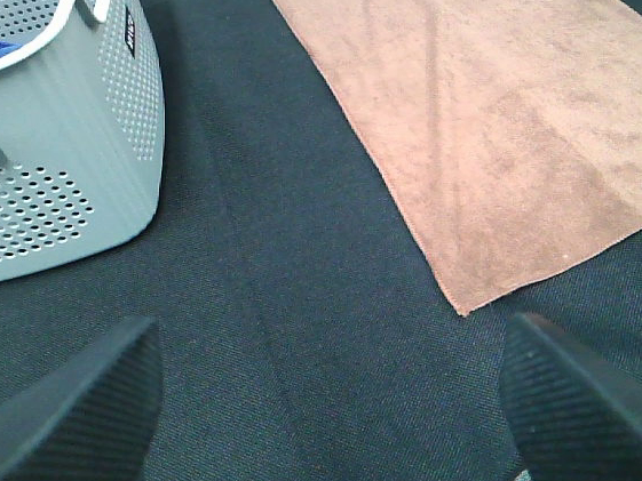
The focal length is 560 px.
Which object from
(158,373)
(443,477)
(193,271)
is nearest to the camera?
(158,373)

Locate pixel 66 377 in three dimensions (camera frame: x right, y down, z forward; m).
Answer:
(-0.040, 0.022, 0.092)

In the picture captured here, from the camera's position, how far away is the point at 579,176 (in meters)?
0.446

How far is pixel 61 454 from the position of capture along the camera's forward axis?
0.081 metres

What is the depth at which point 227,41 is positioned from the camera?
2.045ft

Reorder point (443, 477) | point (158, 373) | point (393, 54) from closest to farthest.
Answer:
1. point (158, 373)
2. point (443, 477)
3. point (393, 54)

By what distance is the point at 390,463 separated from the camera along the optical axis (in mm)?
343

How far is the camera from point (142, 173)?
0.444 meters

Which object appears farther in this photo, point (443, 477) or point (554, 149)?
point (554, 149)

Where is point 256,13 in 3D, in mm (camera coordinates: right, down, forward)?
(-75, -266, 650)

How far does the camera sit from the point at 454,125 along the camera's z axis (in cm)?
49.9

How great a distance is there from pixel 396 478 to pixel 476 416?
61mm

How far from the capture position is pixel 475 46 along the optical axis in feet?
1.831

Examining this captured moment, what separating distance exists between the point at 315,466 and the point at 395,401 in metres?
0.062

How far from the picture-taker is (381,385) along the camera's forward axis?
1.217ft

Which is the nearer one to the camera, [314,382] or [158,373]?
[158,373]

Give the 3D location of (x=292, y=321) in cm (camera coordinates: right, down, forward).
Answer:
(-2.0, 5.8, 40.8)

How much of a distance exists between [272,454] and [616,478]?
0.986ft

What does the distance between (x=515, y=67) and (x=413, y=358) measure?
0.313 meters

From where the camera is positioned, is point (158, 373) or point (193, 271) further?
point (193, 271)

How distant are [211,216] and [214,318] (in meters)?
0.098

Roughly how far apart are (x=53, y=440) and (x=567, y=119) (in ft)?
1.619

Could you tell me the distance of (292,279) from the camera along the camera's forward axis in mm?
429
